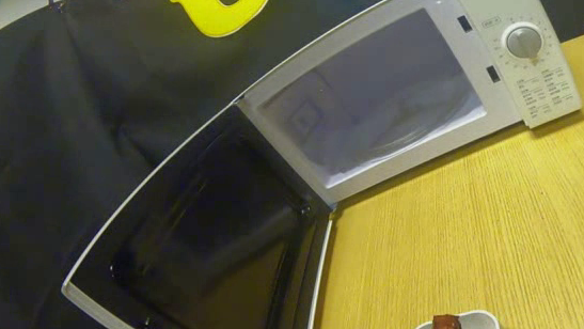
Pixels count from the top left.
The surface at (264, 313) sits 0.301 m from the camera.
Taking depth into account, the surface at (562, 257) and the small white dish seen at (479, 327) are 0.094 m apart.
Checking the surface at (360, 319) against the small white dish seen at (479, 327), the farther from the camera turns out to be the surface at (360, 319).
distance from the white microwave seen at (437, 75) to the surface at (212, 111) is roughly 0.738 m
